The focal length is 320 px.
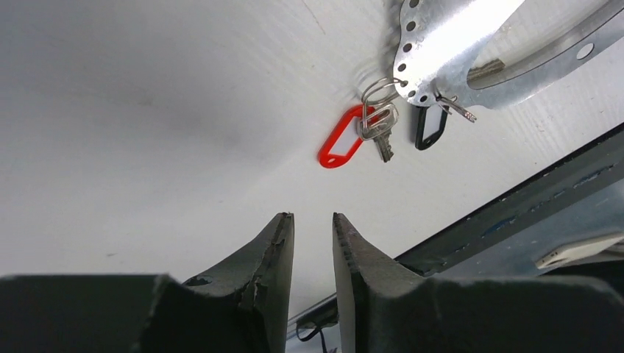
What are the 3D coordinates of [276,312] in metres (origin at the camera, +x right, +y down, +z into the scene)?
(-0.011, 0.036, 0.086)

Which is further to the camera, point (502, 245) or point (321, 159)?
point (502, 245)

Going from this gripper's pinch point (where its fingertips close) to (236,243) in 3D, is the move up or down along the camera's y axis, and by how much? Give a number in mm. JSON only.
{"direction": "down", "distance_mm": 33}

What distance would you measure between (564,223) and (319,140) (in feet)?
1.453

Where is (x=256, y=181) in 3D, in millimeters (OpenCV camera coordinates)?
(-37, 1, 198)

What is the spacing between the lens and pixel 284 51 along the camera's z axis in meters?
0.135

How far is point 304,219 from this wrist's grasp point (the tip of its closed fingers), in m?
0.102

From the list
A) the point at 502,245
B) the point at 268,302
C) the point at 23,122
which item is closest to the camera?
the point at 268,302

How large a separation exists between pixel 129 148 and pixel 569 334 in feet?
0.564

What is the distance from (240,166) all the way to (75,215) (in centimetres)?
9.9

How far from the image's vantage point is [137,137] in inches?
5.91

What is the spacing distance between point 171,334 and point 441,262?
450 mm

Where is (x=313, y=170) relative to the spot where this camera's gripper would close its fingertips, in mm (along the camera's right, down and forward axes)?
(0, -24, 56)

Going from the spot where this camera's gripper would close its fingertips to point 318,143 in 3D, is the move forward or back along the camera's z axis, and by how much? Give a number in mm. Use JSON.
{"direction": "forward", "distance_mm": 37}

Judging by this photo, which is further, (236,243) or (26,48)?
(236,243)

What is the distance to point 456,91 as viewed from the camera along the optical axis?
0.174 meters

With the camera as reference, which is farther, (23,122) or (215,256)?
(215,256)

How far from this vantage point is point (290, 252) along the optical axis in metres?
0.121

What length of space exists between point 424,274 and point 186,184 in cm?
37.9

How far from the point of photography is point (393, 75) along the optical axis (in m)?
0.158

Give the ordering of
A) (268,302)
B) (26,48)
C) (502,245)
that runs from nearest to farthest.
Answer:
1. (268,302)
2. (26,48)
3. (502,245)

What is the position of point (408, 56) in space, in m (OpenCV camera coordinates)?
(0.043, -0.058, 0.150)

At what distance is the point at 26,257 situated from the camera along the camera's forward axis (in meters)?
0.199

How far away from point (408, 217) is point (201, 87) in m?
0.222

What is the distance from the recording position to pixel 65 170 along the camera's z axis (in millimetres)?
154

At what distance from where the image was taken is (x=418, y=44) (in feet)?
0.478

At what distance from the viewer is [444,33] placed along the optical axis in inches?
5.64
